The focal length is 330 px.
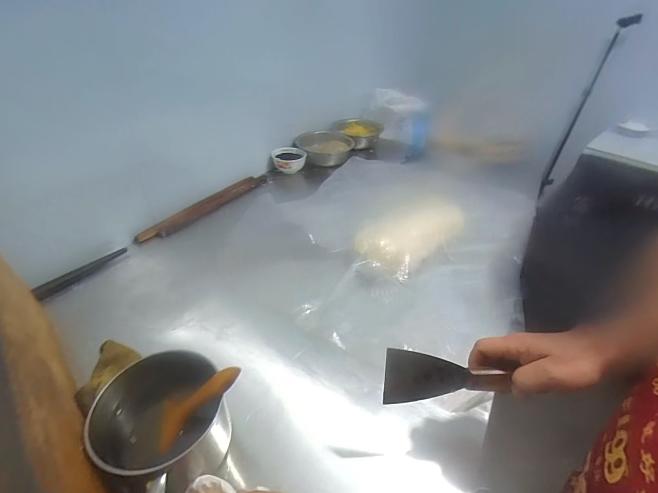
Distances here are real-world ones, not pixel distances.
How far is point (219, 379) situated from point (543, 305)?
23.66 inches

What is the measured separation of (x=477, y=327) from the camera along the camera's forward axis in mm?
605

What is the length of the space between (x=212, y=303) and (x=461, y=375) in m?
0.457

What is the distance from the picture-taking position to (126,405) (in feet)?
1.304

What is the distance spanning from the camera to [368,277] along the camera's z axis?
2.135 feet

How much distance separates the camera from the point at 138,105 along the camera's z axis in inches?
37.48

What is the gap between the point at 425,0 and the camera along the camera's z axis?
2.489 feet

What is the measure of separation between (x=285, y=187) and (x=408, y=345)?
697 millimetres

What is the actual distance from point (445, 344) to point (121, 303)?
61.1 centimetres

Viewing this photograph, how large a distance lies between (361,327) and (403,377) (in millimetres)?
186

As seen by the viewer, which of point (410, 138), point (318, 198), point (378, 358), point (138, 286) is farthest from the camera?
point (410, 138)

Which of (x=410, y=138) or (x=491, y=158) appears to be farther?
(x=491, y=158)

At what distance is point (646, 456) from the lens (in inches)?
10.82

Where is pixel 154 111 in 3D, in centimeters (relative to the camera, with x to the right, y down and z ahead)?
(-51.6, -40.1, 98.6)

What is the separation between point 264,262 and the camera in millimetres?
703

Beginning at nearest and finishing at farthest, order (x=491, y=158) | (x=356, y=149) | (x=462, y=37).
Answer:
(x=462, y=37) → (x=356, y=149) → (x=491, y=158)

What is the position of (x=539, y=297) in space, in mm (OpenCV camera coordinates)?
(410, 100, 646)

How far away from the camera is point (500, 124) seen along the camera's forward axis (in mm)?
1556

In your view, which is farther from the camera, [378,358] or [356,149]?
[356,149]

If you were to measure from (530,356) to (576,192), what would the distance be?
147.7 cm

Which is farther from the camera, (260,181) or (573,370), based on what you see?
(260,181)

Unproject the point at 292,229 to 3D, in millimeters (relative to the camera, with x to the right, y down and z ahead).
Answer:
(-82, -38, 745)

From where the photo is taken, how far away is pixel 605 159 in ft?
4.740
